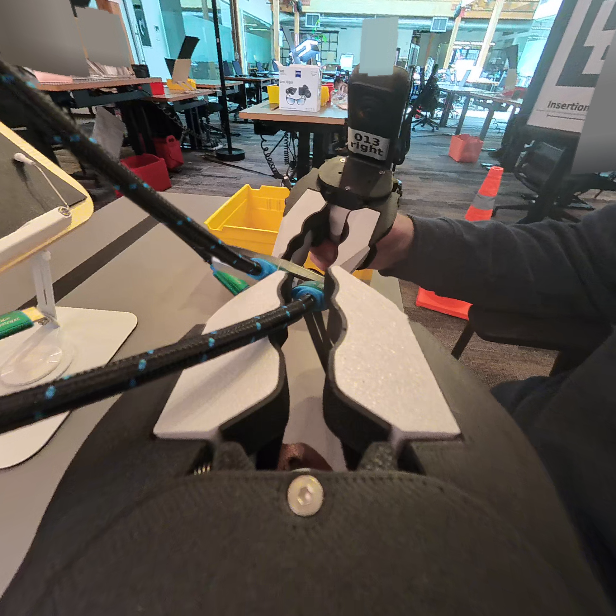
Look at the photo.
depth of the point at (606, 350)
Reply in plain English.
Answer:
Estimated at 27.7 centimeters.
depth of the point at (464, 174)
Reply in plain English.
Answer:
Estimated at 355.7 centimeters.
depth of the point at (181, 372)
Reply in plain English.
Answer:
Estimated at 7.6 centimeters.
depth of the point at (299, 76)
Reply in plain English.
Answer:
Estimated at 164.0 centimeters.
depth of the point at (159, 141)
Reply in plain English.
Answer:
Estimated at 306.7 centimeters.
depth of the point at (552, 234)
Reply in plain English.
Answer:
Estimated at 34.4 centimeters.
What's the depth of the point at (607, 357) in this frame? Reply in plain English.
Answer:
26.9 centimeters.
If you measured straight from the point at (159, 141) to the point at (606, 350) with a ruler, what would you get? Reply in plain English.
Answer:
386.8 centimeters or so.
